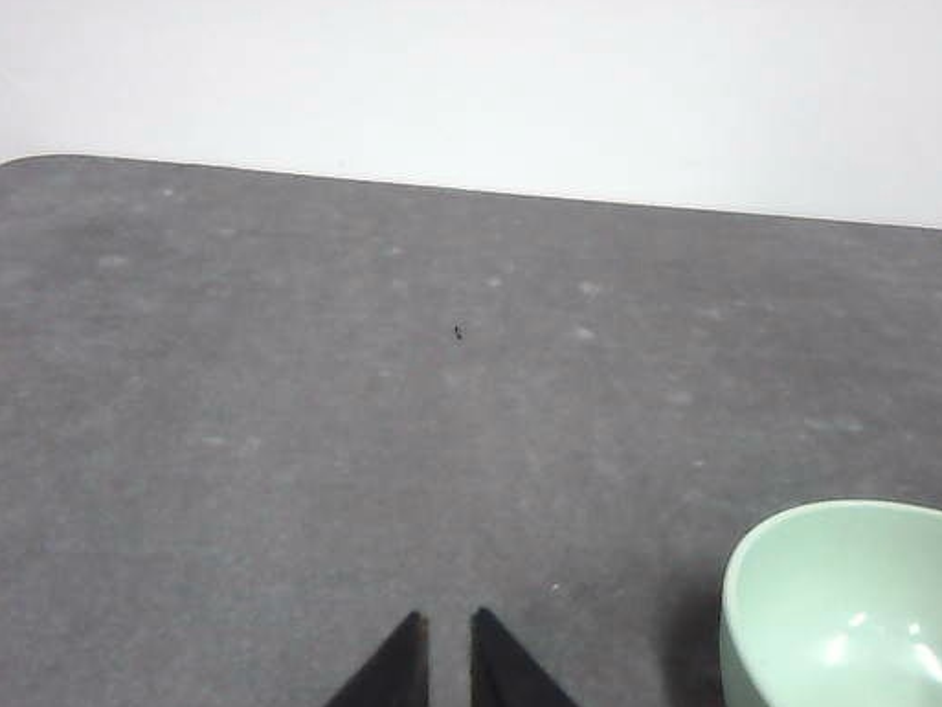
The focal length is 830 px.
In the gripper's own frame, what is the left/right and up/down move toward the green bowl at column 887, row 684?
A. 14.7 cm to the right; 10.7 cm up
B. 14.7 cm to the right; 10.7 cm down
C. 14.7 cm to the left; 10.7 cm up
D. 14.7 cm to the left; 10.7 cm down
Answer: B. 14.7 cm to the right; 10.7 cm down
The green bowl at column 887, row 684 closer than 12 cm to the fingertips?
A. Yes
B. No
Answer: B. No
